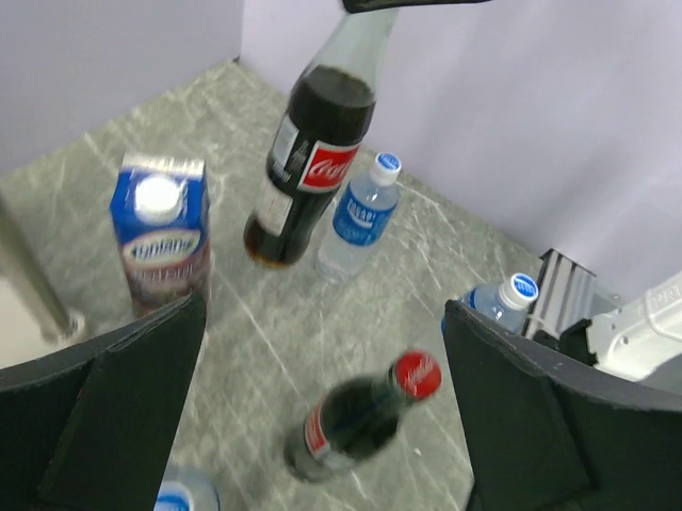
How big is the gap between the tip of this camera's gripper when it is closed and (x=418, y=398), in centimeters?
11.0

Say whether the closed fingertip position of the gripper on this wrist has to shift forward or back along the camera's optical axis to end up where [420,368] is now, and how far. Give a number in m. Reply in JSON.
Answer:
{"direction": "forward", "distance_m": 0.083}

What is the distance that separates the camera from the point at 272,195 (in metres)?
0.342

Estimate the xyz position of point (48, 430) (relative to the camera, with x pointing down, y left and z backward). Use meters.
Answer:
(0.030, 0.051, -0.072)

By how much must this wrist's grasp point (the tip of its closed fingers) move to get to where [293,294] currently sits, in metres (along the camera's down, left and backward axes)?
(0.031, 0.056, -0.413)

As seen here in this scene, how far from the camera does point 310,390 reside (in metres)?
0.498

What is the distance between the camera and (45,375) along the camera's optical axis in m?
0.078

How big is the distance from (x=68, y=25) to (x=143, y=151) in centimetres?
17.7

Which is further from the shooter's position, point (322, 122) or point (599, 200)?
point (599, 200)

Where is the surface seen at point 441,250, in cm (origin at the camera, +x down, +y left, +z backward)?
(-1.2, -16.8, -68.5)

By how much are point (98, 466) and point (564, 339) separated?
538mm

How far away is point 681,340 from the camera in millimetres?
384

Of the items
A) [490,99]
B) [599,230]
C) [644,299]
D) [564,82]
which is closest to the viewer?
[644,299]

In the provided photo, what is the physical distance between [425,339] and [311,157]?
1.199ft

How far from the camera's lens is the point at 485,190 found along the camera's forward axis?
0.751 meters

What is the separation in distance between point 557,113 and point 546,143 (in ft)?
0.163

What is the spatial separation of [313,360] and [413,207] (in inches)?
13.32

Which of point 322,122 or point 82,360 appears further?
point 322,122

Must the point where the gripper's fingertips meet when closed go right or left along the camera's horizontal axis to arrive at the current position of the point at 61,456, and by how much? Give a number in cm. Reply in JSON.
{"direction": "left", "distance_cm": 4.5}

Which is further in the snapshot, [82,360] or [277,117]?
[277,117]

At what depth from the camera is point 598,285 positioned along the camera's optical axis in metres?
0.744

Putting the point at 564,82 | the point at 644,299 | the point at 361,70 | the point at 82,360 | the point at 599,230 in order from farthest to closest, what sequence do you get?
the point at 599,230 → the point at 564,82 → the point at 644,299 → the point at 361,70 → the point at 82,360

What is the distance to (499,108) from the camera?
0.648 m

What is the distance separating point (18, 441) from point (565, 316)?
0.748 meters

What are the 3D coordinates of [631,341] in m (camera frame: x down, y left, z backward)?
(0.083, -0.292, -0.413)

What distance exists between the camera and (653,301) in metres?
0.397

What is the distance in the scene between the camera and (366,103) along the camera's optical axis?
28.1 cm
